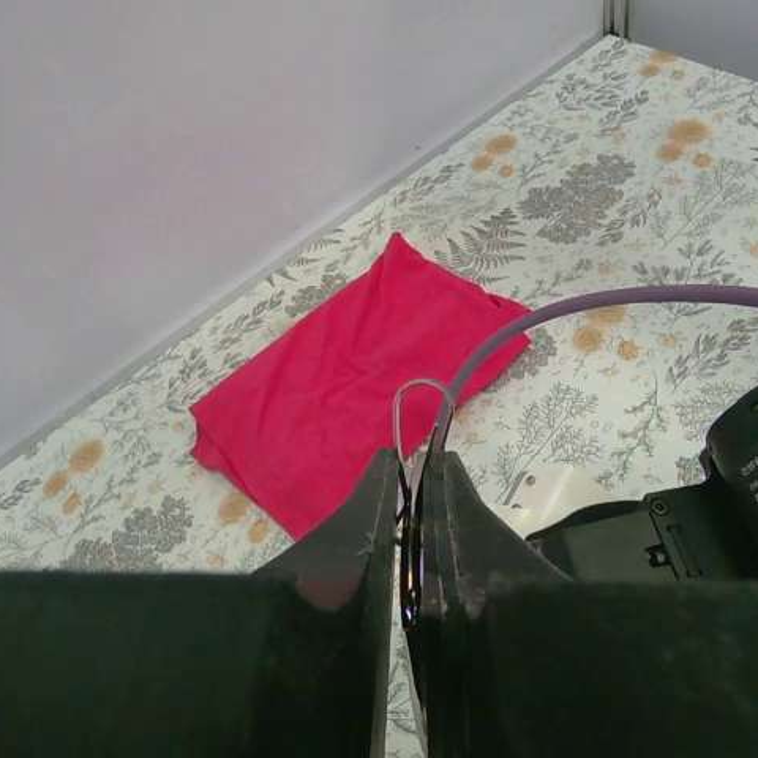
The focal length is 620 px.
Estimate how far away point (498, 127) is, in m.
0.80
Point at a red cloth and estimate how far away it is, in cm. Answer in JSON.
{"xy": [335, 387], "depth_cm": 60.1}
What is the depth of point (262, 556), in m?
0.54
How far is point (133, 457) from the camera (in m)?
0.64
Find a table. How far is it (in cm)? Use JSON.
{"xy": [675, 174], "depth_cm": 67.9}
